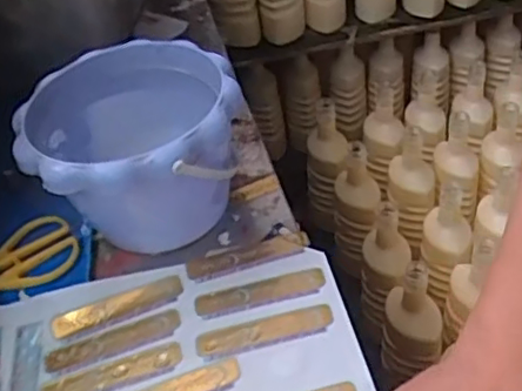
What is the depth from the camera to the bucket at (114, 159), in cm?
51.2
